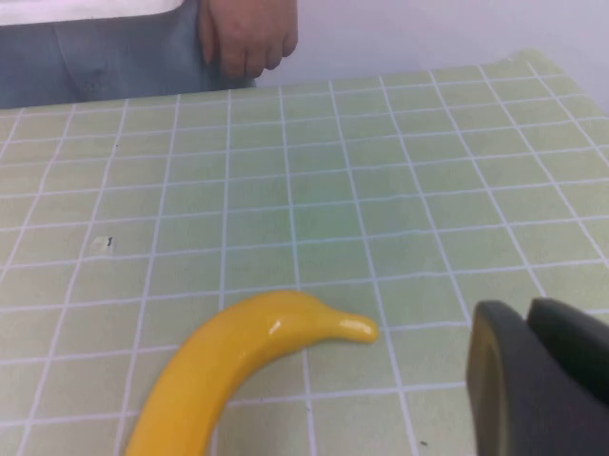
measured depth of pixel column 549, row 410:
0.07 meters.
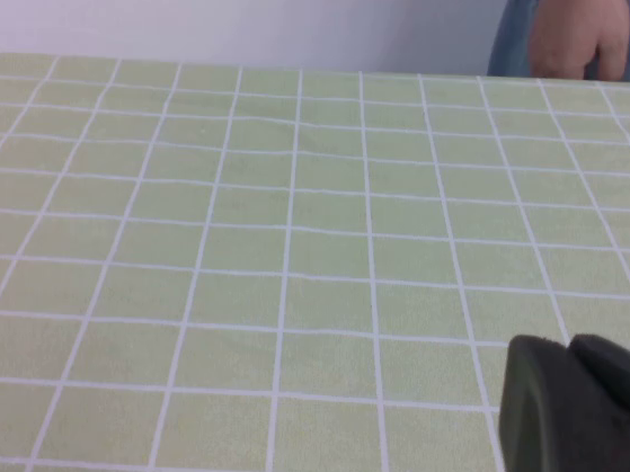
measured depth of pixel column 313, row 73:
0.64 meters.
